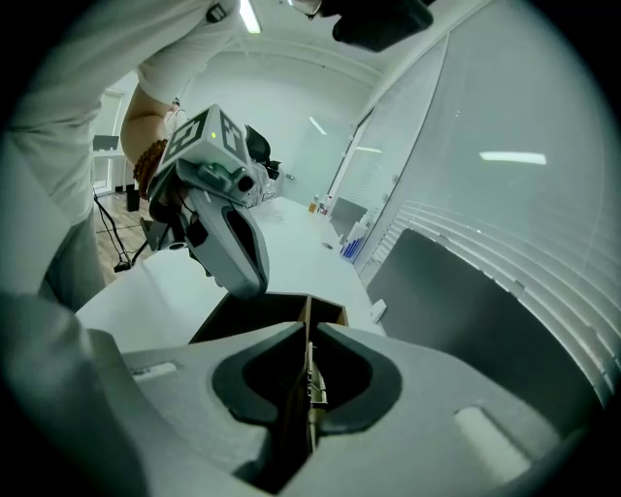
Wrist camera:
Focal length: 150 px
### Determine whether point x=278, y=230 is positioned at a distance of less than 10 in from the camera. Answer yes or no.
No

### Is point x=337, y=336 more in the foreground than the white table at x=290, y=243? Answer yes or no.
Yes

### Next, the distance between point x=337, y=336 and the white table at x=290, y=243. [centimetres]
About 58 cm.

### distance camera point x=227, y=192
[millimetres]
Estimated at 137 mm.

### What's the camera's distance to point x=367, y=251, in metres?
That's 0.61 m.

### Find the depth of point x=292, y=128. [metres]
2.24 m from the camera.

